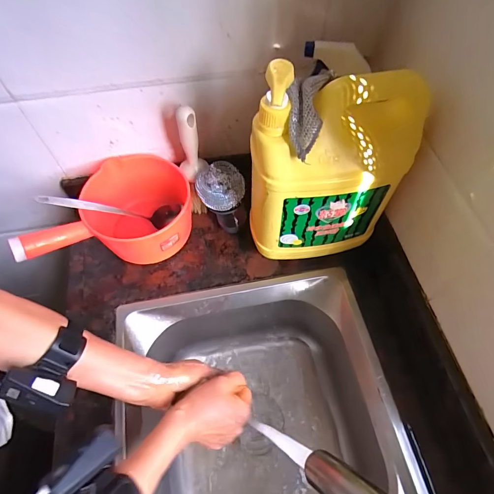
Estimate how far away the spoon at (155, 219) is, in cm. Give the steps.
Edge pixels: (37, 201), (180, 211)
Real size across the view ≈ 24.4 cm
Size in pixels = sqrt((180 - 37)^2 + (211 - 201)^2) = 143 px
Focal length ≈ 340 px
Depth = focal length * real size / size in pixels = 340 * 24.4 / 143 = 58.0 cm
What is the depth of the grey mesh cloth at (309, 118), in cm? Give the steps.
Edge pixels: (320, 61), (296, 156)
Real size across the view ≈ 10.9 cm
Size in pixels = sqrt((320 - 296)^2 + (156 - 61)^2) = 98 px
Depth = focal length * real size / size in pixels = 340 * 10.9 / 98 = 37.8 cm
